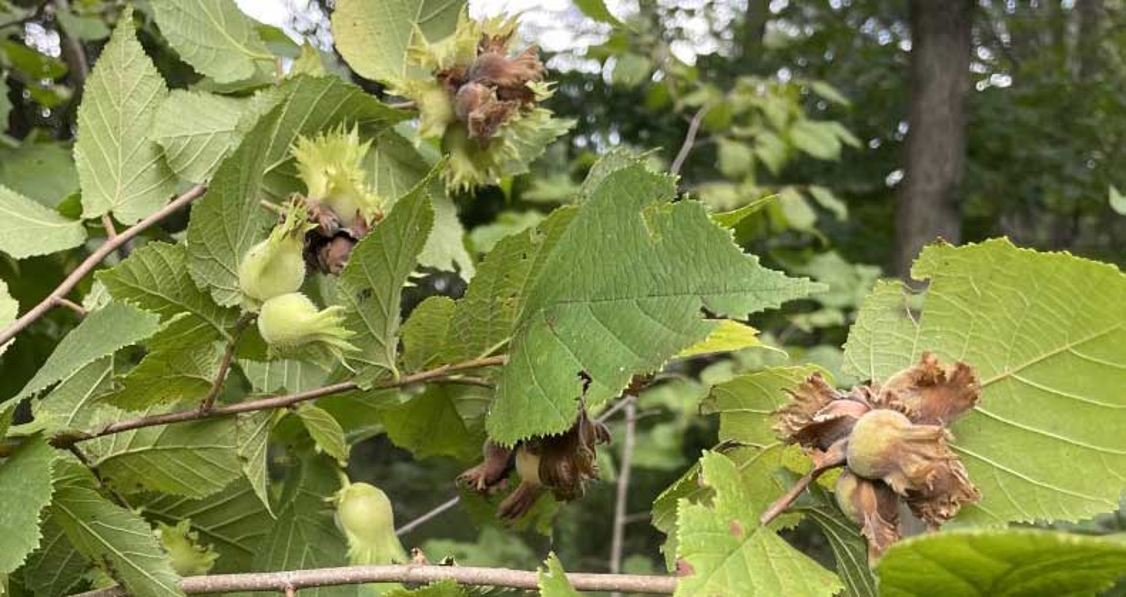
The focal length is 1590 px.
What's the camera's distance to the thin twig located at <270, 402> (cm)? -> 44.8 centimeters
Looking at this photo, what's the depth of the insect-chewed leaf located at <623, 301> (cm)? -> 39.3 centimeters
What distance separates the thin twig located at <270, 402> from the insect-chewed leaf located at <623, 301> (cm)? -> 11.6 centimeters
